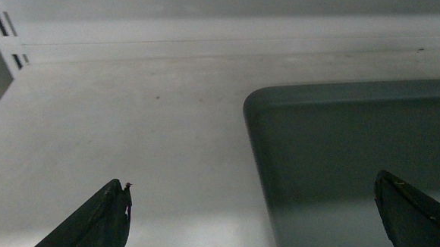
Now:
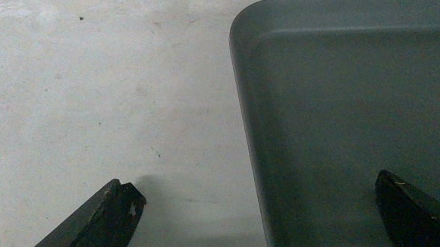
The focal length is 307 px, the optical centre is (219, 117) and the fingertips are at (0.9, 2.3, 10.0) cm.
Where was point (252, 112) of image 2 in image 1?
[256, 149]
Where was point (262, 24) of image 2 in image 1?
[260, 101]
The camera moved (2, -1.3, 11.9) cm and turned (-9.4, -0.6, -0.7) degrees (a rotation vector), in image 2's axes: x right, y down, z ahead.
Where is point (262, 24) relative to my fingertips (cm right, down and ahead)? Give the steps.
Match in image 1: (260, 101)
Lens distortion: small
Corrected for the turn = (260, 101) rotated by (9.4, 0.6, 0.7) degrees = (265, 50)
Shift in y = 50 - 24 = 26 px
Pixels from centre = 50 - 117 = -67 px
Depth = (focal length * move down - pixels from centre * move ahead) / shift = (307 * (-1.3) - (-67) * 11.9) / 26 = (-399.1 - (-797.3)) / 26 = 398.2 / 26 = 15.3 cm
Right of the camera = (x - centre x) * depth / focal length = (262 - 219) * 15.3 / 307 = 2.1 cm
Down from the camera = (y - centre y) * depth / focal length = (24 - 117) * 15.3 / 307 = -4.6 cm
Offset = (right, down, depth) - fingertips = (2.1, -4.6, 15.3) - (0.9, 2.3, 10.0) = (1.2, -6.9, 5.3) cm
Would closing now pinch that exact spot? no
